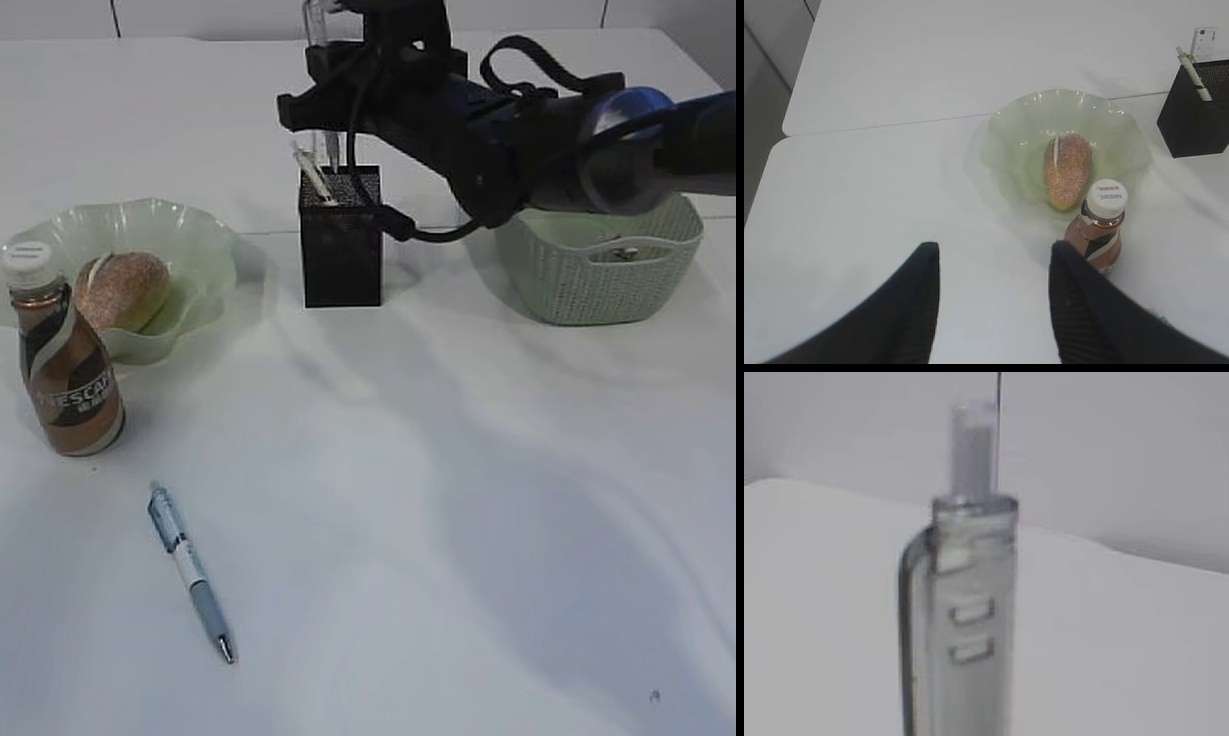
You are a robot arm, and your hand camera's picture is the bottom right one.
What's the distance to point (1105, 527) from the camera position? 86.1 centimeters.
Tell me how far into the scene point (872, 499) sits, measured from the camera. 97.5 centimeters.
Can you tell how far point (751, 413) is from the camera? 104.1 centimeters.
